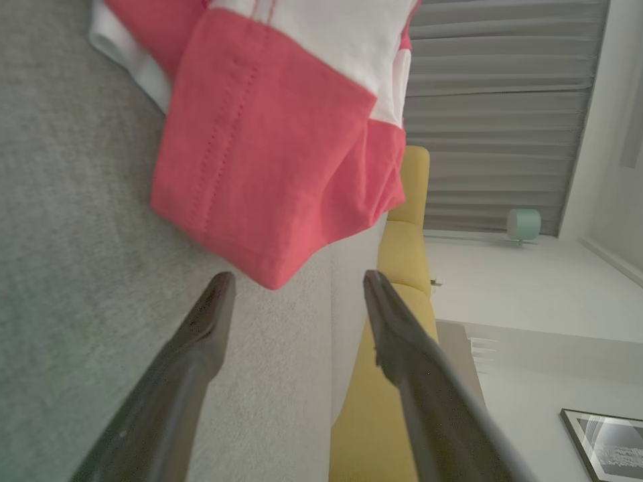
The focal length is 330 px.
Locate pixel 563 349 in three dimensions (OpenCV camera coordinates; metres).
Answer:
(1.397, 0.630, 1.919)

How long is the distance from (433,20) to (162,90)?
387.4 centimetres

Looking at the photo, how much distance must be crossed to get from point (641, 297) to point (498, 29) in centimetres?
253.5

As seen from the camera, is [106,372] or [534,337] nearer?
[106,372]

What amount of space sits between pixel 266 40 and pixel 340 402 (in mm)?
906

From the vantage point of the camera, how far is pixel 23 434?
7.3cm

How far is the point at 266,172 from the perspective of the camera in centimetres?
10.3

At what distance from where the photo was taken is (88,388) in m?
0.089

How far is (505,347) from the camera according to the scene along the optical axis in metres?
1.981

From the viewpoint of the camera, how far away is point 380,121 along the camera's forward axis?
0.171 meters

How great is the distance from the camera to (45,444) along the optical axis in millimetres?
78

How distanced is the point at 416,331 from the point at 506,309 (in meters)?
2.449

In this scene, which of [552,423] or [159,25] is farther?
[552,423]

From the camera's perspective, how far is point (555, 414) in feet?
5.224

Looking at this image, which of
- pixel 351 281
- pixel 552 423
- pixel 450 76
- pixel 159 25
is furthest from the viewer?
pixel 450 76

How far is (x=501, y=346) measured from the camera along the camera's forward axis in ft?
6.505

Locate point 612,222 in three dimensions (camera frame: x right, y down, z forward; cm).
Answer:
(268.7, -16.9, 312.8)

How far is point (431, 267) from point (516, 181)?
5.054 feet

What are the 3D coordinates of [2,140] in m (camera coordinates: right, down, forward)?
(-0.071, -0.023, 0.066)

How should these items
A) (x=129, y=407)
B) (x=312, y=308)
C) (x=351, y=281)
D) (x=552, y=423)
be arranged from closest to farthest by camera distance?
(x=129, y=407), (x=312, y=308), (x=351, y=281), (x=552, y=423)

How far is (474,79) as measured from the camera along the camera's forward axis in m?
3.288

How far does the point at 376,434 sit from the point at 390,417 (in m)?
0.081

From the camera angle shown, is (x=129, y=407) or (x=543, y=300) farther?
(x=543, y=300)
